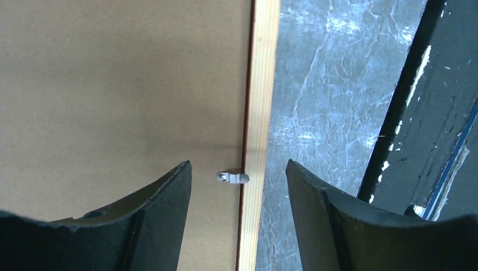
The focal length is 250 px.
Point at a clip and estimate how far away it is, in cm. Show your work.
Pixel: (232, 178)
Edges: (216, 175), (249, 180)
Span in pixels = √((249 - 216)² + (180 - 175)²) = 33 px
True span ≈ 2.4 cm
Depth = focal length × true span / span in pixels = 250 × 2.4 / 33 = 18.2 cm
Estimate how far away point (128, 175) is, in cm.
16.6
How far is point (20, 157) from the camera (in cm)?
15.5
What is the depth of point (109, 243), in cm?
5.4
